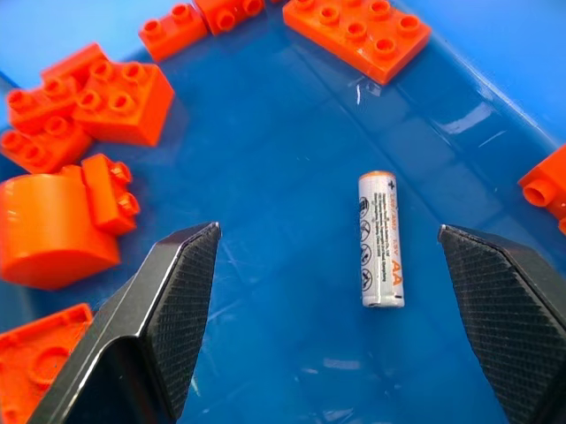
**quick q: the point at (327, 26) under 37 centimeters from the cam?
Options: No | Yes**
Yes

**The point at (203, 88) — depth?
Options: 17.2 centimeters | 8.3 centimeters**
17.2 centimeters

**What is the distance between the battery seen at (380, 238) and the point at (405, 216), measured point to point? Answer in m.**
0.019 meters

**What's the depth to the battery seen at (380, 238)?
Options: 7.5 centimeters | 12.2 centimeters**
12.2 centimeters

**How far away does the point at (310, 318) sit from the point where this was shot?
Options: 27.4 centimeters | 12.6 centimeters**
12.6 centimeters

